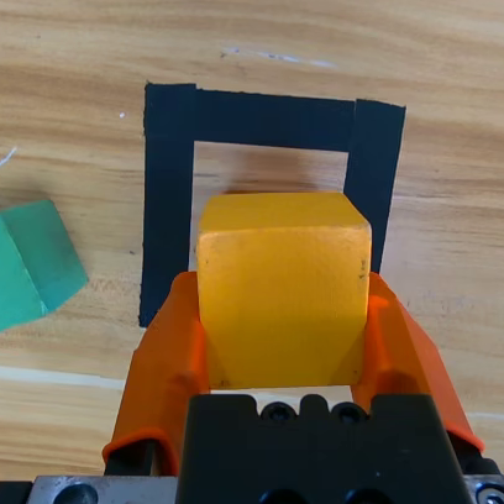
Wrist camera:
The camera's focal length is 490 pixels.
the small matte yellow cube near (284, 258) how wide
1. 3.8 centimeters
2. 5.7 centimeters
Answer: 1
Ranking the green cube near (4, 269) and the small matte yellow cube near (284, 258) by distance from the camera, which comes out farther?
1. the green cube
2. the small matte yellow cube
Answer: 1
